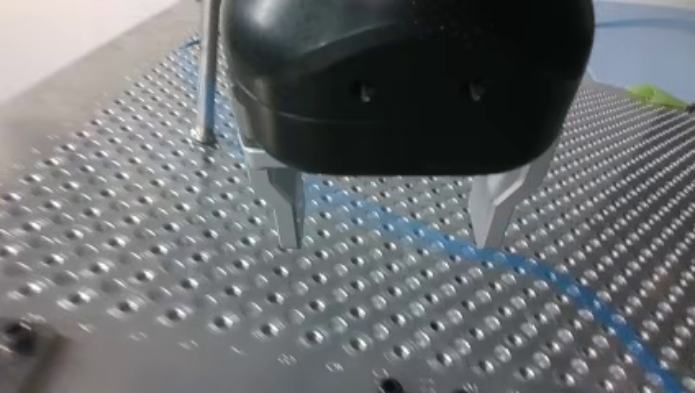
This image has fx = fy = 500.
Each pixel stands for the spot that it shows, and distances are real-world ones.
the spot at pixel (x=94, y=156) to the spot at pixel (x=667, y=30) straight line: 1.291 m
proximity winner the spot at pixel (x=676, y=264) vs the spot at pixel (x=94, y=156): the spot at pixel (x=94, y=156)
far object the spot at pixel (x=190, y=257) vs the spot at pixel (x=145, y=148): the spot at pixel (x=145, y=148)
the spot at pixel (x=312, y=336) distance from lens: 0.223 m
the spot at pixel (x=667, y=30) depth (from camera): 1.157 m
lens-to-spot at pixel (x=526, y=328) distance: 0.258 m
